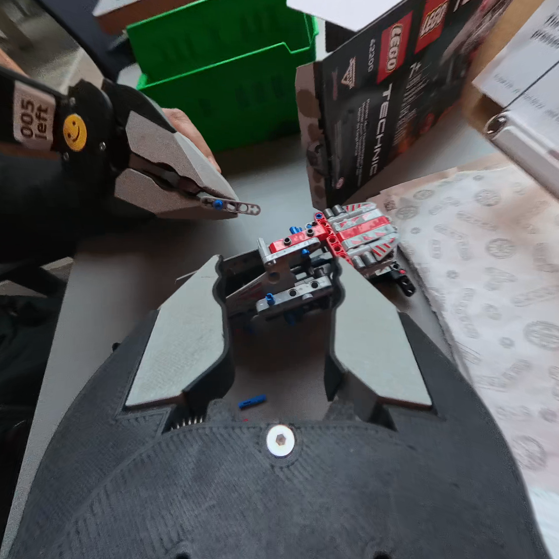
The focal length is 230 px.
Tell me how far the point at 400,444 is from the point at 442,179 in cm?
27.7

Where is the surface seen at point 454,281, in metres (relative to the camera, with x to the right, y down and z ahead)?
(0.144, 0.002, 0.192)

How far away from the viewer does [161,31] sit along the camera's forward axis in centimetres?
37.0

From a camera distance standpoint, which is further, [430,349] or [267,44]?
[267,44]

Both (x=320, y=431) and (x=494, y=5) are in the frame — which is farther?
(x=494, y=5)

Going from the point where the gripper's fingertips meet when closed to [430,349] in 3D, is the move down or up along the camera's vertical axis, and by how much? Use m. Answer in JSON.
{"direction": "down", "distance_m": 0.037}

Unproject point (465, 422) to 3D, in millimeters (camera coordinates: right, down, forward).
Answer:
(45, 35, 57)

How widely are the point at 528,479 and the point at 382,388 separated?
0.172 meters

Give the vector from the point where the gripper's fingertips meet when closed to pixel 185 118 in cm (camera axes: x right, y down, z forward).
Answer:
(-8.0, -12.5, 5.0)

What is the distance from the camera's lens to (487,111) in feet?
0.626

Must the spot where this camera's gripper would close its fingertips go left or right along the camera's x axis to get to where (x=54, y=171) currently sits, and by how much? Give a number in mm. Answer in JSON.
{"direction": "left", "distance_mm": 259}

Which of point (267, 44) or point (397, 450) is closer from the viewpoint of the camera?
point (397, 450)

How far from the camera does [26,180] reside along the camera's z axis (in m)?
0.270

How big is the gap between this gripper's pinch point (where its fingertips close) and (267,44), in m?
0.442

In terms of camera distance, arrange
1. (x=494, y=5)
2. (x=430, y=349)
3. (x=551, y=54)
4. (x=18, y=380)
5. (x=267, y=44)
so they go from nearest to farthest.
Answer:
(x=430, y=349) < (x=551, y=54) < (x=494, y=5) < (x=18, y=380) < (x=267, y=44)

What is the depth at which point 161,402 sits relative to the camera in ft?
0.199

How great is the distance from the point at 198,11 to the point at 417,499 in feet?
1.836

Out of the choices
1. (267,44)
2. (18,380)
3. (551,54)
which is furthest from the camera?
(267,44)

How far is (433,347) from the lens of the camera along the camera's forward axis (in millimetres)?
76

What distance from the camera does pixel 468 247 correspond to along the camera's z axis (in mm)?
199

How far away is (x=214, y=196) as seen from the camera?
0.531ft

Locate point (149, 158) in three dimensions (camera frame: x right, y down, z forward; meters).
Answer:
(-0.093, -0.086, 0.168)

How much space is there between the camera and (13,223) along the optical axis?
0.934ft

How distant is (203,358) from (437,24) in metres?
0.286

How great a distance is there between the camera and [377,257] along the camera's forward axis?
15.8cm

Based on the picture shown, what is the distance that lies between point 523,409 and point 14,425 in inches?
18.04
